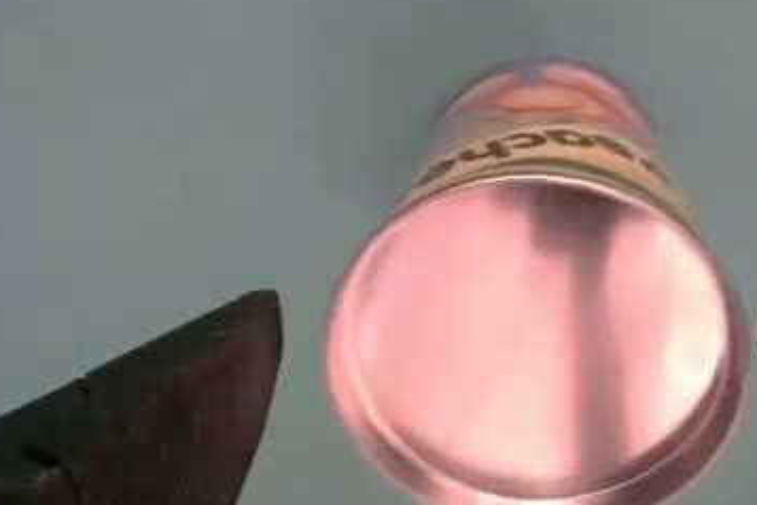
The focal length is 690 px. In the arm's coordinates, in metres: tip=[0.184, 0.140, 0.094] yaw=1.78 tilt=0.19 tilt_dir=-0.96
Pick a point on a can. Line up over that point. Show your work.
Can: at (535, 336)
Going straight down, the gripper lands at: (548, 275)
Offset right in the picture ~ -0.002 m
Offset up in the picture ~ -0.013 m
Picture right, in the arm's axes = (cos(yaw), sin(yaw)) = (cos(1.78), sin(1.78)) = (-0.208, 0.978)
Picture up, in the arm's axes = (-sin(yaw), cos(yaw)) = (-0.978, -0.208)
Move = offset right * picture right + offset up * picture up = -0.002 * (-0.208, 0.978) + (-0.013) * (-0.978, -0.208) = (0.013, 0.001) m
Target = tip + move = (0.184, 0.140) + (0.013, 0.001) = (0.197, 0.141) m
Length of the move = sqrt(0.013**2 + 0.001**2) = 0.013 m
Lined up to begin with (within 0.02 m)? 0.013 < 0.02, so yes
